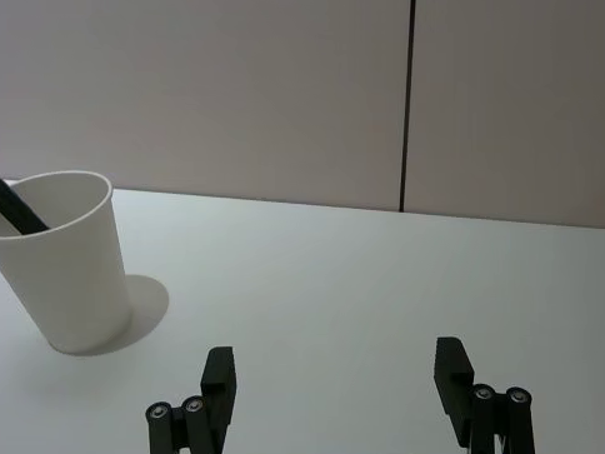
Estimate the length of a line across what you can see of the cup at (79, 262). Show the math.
Physical span ≈ 12.9 cm
Edges: (21, 182), (125, 326)
Apparent span = √((125 − 21)² + (326 − 182)²) = 178 px
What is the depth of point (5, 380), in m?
0.34
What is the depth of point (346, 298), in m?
0.41
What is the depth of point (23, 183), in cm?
34.8
